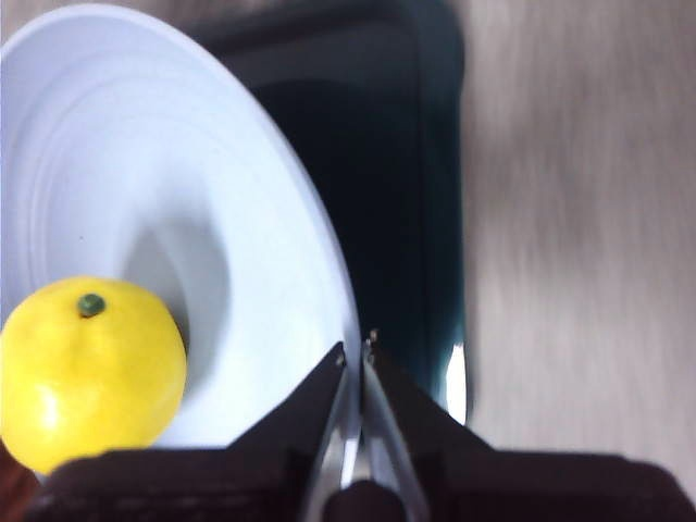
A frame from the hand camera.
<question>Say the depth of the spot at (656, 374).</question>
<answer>15.0 centimeters.</answer>
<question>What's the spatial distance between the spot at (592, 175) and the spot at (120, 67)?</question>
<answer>15.0 centimeters.</answer>
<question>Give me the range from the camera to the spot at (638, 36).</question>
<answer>13.9 centimeters.</answer>
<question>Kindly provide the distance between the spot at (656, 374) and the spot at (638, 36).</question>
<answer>9.9 centimeters.</answer>
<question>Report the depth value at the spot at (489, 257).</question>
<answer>16.6 centimeters.</answer>
